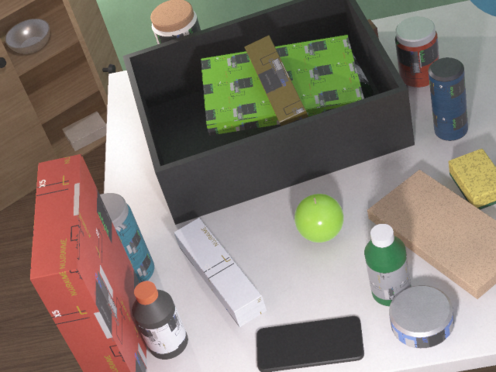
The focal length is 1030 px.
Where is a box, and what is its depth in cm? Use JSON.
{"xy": [276, 81], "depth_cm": 160.8}
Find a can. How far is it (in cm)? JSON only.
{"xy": [448, 98], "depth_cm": 155.9}
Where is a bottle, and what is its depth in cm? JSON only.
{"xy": [159, 322], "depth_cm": 139.2}
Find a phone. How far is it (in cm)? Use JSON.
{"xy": [309, 344], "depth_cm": 141.3}
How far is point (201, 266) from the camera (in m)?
1.51
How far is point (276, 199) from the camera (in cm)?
162.0
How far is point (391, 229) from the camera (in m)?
1.37
